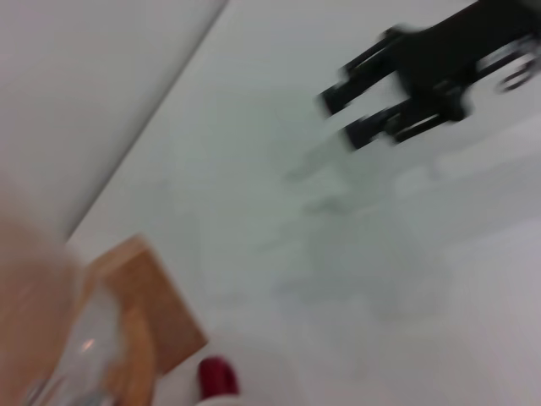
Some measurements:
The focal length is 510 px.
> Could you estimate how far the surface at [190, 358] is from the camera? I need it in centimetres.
37.7 centimetres from the camera.
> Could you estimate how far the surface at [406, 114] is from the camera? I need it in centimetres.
30.2 centimetres from the camera.
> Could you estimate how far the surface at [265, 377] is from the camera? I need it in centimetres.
35.9 centimetres from the camera.
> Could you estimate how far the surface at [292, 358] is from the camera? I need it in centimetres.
36.4 centimetres from the camera.
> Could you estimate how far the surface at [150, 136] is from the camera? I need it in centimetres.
52.1 centimetres from the camera.
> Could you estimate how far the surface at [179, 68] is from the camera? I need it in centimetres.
58.4 centimetres from the camera.
